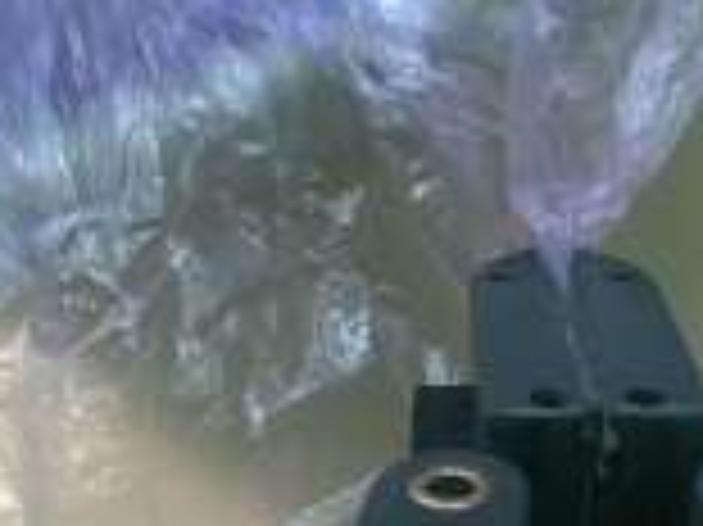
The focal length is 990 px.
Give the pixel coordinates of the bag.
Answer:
(192, 188)

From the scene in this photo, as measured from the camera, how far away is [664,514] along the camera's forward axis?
0.09 m

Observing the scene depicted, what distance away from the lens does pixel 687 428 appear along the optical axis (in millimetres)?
84

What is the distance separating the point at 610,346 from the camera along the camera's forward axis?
99 millimetres

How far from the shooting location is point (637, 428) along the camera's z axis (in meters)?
0.08

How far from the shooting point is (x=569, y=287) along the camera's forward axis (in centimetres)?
12.7

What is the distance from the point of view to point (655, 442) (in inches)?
3.30
